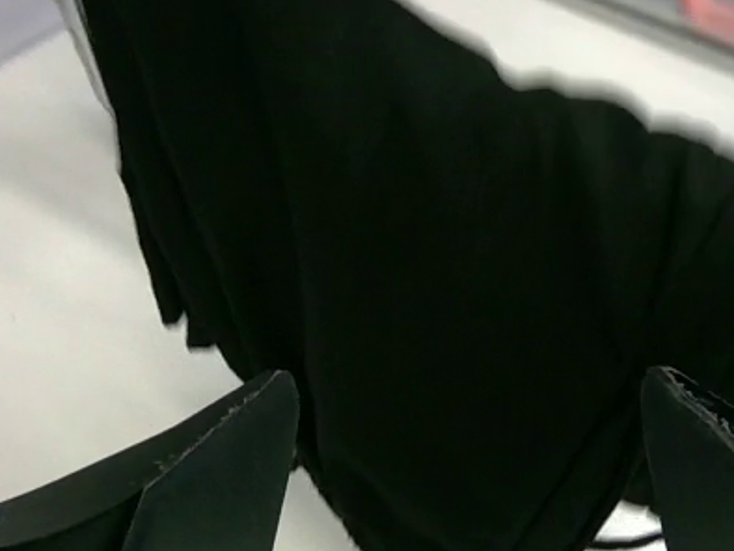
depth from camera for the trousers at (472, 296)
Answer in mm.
196 mm.
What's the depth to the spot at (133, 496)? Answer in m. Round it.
0.09 m.
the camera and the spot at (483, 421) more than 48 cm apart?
No.
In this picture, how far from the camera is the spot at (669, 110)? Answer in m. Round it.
0.64 m.
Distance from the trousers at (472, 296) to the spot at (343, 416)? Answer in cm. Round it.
7 cm.
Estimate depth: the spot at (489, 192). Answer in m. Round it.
0.18 m.
